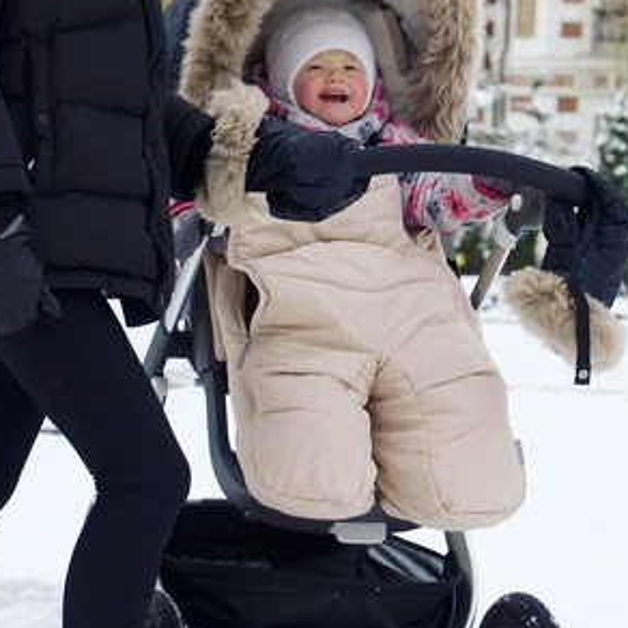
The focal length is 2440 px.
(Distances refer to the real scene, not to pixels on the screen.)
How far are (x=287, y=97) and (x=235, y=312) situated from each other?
47 cm

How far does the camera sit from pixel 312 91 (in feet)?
15.0

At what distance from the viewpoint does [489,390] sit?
4.35 m

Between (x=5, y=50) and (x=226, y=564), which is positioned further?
(x=226, y=564)

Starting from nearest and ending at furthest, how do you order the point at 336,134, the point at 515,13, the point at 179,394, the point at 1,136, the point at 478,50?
1. the point at 1,136
2. the point at 336,134
3. the point at 478,50
4. the point at 179,394
5. the point at 515,13

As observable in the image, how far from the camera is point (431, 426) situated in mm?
4260

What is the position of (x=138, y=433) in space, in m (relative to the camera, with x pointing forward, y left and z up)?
(3.68, 0.26, -0.18)

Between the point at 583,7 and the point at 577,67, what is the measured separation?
4.06ft

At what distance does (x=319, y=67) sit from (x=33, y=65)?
1071mm

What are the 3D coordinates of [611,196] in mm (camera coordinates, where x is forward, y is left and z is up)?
(4233, -519, 204)

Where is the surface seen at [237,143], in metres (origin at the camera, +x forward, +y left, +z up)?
(4.02, 0.13, 0.28)

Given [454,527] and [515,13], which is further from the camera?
[515,13]

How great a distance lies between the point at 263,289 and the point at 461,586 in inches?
26.2

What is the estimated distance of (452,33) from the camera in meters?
4.71

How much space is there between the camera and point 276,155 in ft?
13.1

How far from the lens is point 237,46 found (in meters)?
4.56

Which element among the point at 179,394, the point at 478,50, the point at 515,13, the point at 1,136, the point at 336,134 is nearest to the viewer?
the point at 1,136

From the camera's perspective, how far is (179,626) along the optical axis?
4.10 meters

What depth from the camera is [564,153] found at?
4006 centimetres

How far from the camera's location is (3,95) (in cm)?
358

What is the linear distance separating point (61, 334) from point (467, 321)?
1.04 m

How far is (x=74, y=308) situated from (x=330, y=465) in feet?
2.26

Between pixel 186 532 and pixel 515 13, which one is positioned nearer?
pixel 186 532
